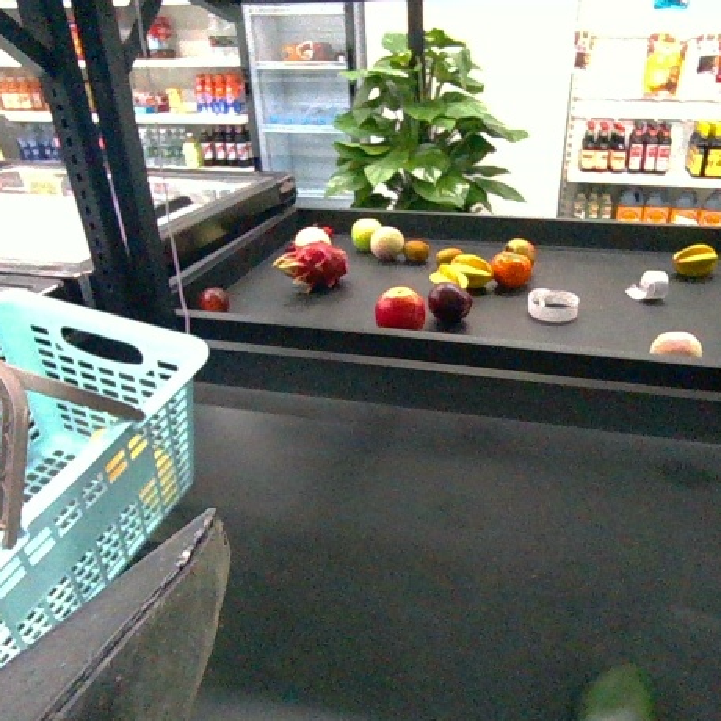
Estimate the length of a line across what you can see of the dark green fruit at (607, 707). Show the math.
Actual size ≈ 5.8 cm
Endpoints: (579, 707), (654, 707)
Size in pixels = 654 - 579 = 75 px
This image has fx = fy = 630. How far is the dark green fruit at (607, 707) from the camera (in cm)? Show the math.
Distance from the camera = focal length × actual size / size in pixels = 630 × 5.8 / 75 = 48.7 cm
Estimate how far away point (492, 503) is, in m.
0.750
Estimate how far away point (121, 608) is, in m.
0.075
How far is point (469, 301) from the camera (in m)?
1.185
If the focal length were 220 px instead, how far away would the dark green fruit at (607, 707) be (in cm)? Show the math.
Distance from the camera = focal length × actual size / size in pixels = 220 × 5.8 / 75 = 17.0 cm
